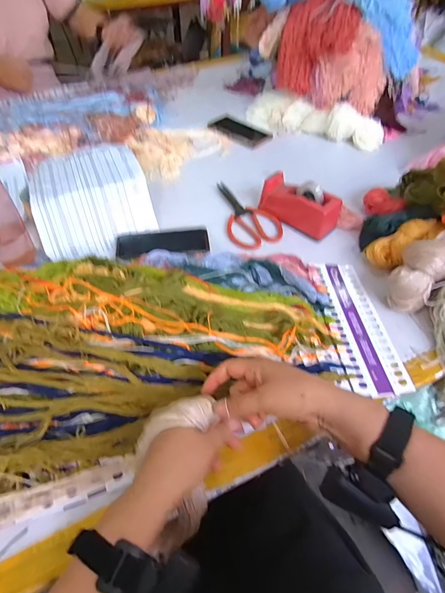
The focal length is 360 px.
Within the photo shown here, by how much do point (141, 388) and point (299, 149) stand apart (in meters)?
0.73

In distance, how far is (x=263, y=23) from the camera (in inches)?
39.69

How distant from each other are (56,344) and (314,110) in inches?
33.29

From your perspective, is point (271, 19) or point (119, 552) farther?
point (271, 19)

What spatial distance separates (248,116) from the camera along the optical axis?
39.58 inches

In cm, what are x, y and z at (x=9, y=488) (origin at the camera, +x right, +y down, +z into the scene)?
(-23.9, 21.6, 39.6)

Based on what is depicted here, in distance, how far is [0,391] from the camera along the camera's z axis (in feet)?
1.42

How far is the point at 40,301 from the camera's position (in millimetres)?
508

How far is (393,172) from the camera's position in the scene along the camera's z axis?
85.3cm

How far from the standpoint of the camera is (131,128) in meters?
0.92

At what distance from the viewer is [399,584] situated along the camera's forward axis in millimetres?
867

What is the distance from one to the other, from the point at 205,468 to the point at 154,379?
150 millimetres

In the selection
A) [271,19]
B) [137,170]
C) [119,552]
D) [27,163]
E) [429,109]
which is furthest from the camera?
[429,109]

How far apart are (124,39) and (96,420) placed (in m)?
1.06

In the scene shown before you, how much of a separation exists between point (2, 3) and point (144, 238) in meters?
0.92

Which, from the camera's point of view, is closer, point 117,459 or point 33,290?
point 117,459

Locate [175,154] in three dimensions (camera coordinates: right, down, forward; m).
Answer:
(-0.112, -0.333, 0.864)

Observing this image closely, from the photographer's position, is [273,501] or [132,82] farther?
[132,82]

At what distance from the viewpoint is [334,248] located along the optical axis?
68.2cm

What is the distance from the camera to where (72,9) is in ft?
3.86

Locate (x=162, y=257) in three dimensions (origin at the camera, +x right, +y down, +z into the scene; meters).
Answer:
(-0.098, -0.063, 0.593)

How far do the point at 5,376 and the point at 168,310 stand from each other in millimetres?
217

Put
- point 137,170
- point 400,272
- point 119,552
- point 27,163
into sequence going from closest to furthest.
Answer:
point 119,552 → point 400,272 → point 137,170 → point 27,163
